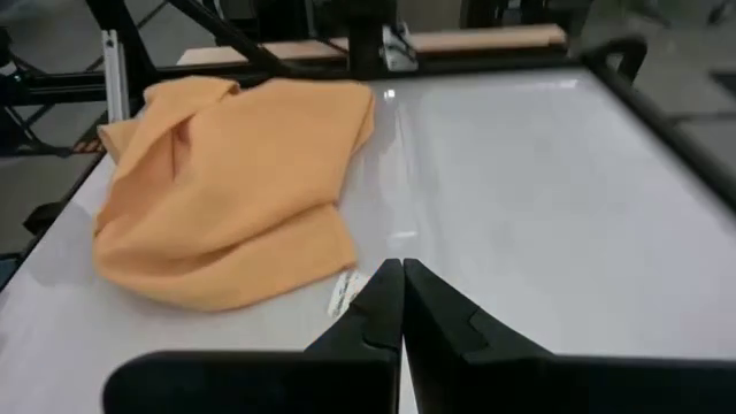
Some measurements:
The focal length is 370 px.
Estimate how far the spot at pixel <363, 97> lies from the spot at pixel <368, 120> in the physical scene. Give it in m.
0.033 metres
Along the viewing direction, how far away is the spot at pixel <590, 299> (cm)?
31.7 centimetres
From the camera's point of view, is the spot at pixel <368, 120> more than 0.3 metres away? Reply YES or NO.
YES
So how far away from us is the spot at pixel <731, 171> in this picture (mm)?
398 millimetres
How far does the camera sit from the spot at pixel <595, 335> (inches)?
11.6 inches
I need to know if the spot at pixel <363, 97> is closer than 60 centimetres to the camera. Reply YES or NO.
YES
